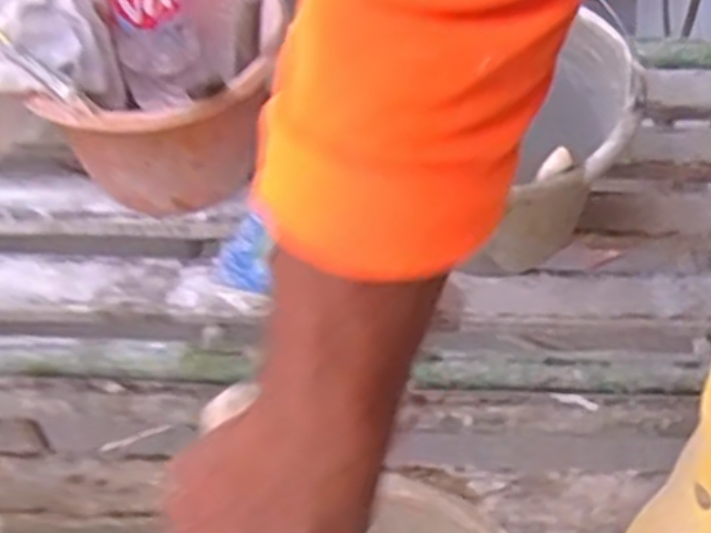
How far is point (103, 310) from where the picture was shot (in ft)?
3.416

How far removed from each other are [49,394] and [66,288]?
125 mm

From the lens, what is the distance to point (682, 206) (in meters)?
1.048

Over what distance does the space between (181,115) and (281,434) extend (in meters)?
0.551

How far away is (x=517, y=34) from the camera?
0.314 meters

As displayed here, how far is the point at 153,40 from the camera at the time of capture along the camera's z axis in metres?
1.122

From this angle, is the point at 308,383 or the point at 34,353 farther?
the point at 34,353

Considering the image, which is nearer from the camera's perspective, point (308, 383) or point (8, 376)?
point (308, 383)

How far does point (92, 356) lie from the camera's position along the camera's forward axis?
3.301ft

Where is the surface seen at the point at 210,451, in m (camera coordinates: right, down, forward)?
(-0.065, 0.084, 0.473)

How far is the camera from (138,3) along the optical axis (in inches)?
39.86

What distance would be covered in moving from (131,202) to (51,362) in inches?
7.51

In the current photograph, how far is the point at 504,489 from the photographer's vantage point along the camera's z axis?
0.894 metres

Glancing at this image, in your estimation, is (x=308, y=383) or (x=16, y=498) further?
(x=16, y=498)

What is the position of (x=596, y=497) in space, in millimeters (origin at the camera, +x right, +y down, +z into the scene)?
(217, 204, 880)

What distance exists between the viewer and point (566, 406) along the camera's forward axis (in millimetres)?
944

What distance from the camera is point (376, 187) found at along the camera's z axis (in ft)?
1.123

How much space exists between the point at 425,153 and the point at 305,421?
141mm

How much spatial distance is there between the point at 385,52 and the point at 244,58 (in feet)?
2.199

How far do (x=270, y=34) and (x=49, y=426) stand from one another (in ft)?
1.374

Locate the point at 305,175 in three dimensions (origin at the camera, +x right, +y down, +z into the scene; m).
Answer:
(-0.016, -0.032, 0.346)
